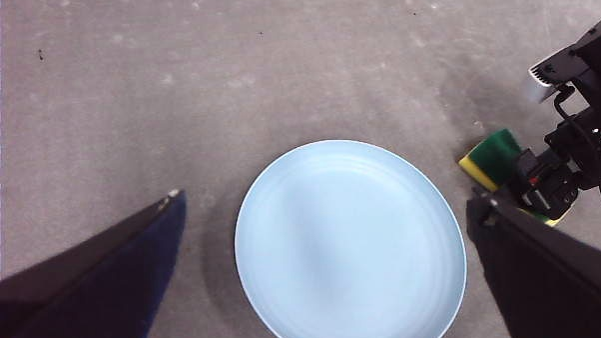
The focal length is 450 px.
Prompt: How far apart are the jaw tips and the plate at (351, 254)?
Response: 11.5 in

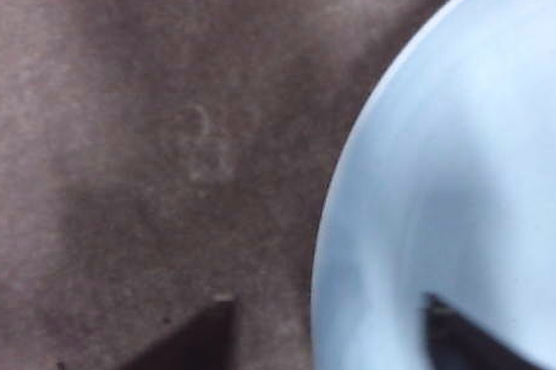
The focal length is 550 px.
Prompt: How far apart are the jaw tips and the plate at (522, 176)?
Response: 2.8 in

